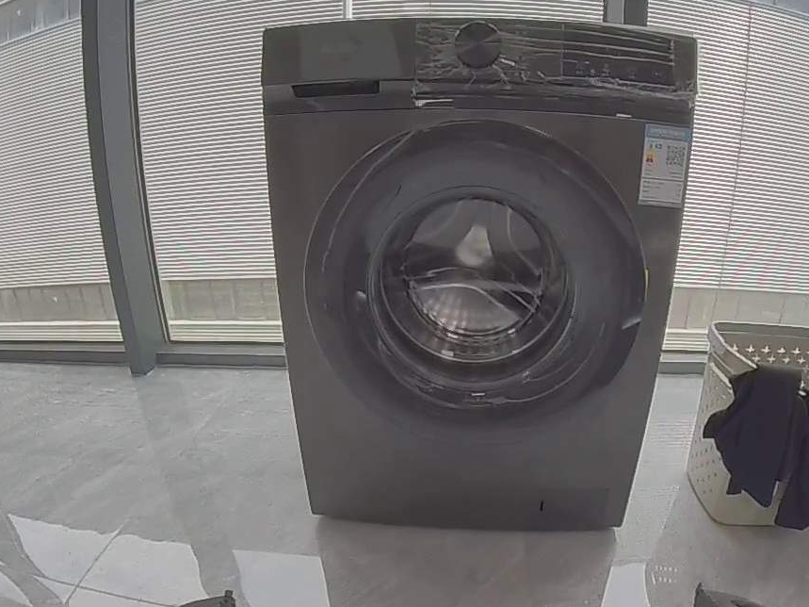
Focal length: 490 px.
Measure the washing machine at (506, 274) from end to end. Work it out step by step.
Actual span: about 57.9 cm
Edge pixels: (277, 267), (672, 280)
Apparent span = sqrt((672 - 277)^2 + (280 - 267)^2) = 395 px
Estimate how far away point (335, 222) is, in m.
0.638
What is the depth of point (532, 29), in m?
0.547
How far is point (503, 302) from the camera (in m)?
0.714
